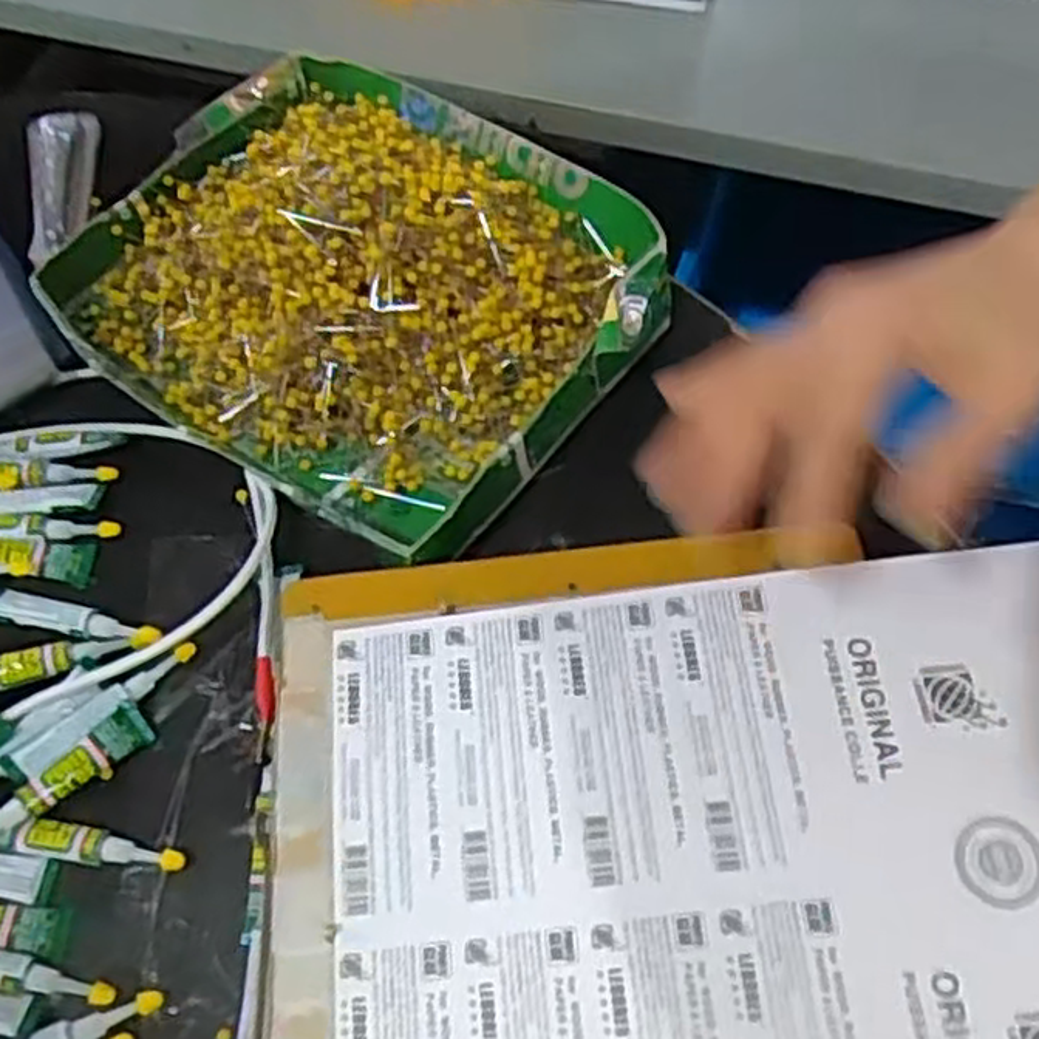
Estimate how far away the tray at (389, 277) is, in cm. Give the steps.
Edge pixels: (179, 132), (602, 402)
Actual size ~ 24.1 cm
Apparent size = sqrt((602 - 179)**2 + (402 - 132)**2) = 502 px
Focal length ~ 1070 px
Distance = focal length * actual size / apparent size = 1070 * 24.1 / 502 = 51.4 cm
